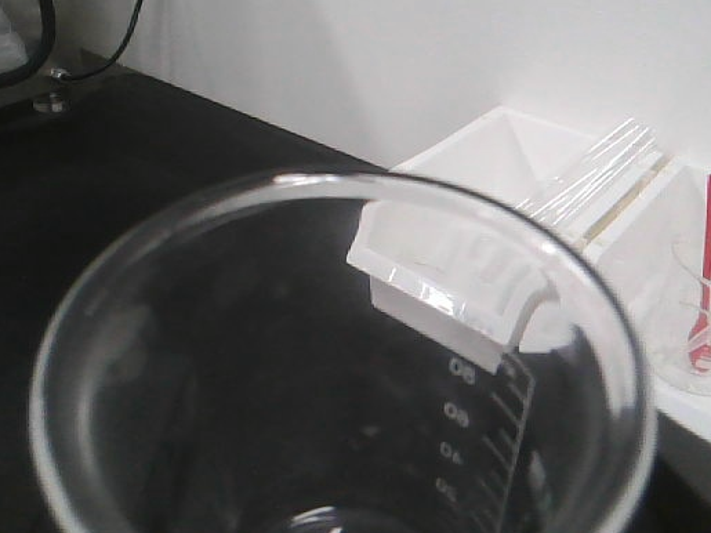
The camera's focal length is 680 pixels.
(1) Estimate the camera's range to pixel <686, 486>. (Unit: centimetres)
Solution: That's 8.0 centimetres.
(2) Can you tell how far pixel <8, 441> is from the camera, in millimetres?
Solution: Depth: 465 millimetres.
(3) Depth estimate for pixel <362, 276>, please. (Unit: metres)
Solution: It's roughly 0.126 metres from the lens.
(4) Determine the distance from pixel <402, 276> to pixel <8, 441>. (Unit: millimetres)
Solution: Looks like 308 millimetres.
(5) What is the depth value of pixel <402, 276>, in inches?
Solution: 13.0 inches or so.
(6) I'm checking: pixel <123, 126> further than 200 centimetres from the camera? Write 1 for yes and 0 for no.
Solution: 0
